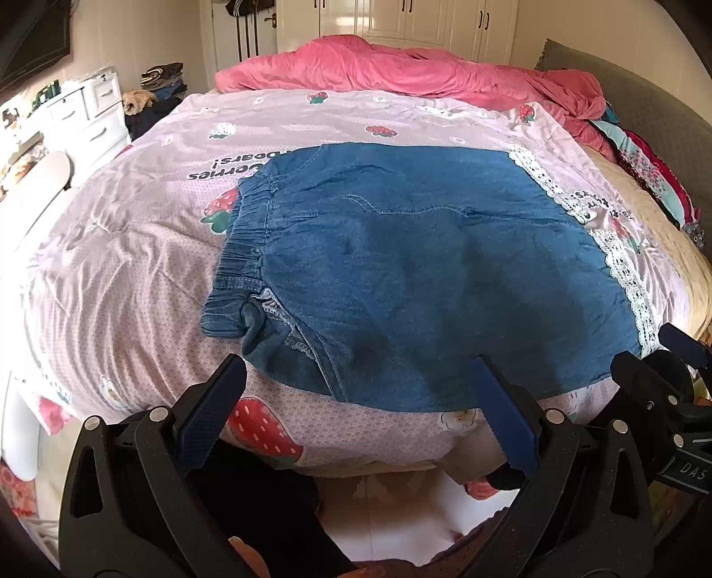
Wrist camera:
Looking at this photo, what's the depth of pixel (563, 287) in inches?
=> 8.4 inches
What is the distance between the camera and pixel (287, 278) in inches?
=> 7.5 inches
Could you tell me how far apart pixel (333, 287) and pixel (563, 287) really are in inches?
=> 8.7 inches
From the camera, how far is pixel (318, 274) in inches?
=> 7.7 inches
What distance is pixel (333, 287) from the camera at in inches?
=> 7.5 inches
Now determine: pixel (418, 144) or pixel (459, 119), which is farther from the camera?
=> pixel (459, 119)
Tell me the distance between the camera and pixel (527, 119). In inches, please.
=> 21.1 inches
